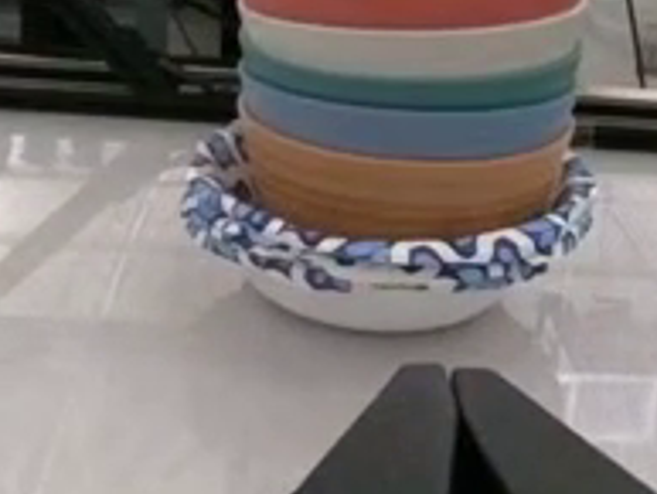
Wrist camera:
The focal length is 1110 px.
From where this photo was taken, how far away is the spot at pixel (529, 151)? Answer in centimeters. -> 48.6 centimetres
Estimate how far from the lens the spot at pixel (79, 90) is. Answer in centimeters. -> 85.5 centimetres
Is the spot at pixel (253, 352) more than 40 centimetres from where the picture was taken? -> yes
From the spot at pixel (376, 465), how far is the spot at pixel (233, 298)? Answer in centimeters. -> 47.7 centimetres
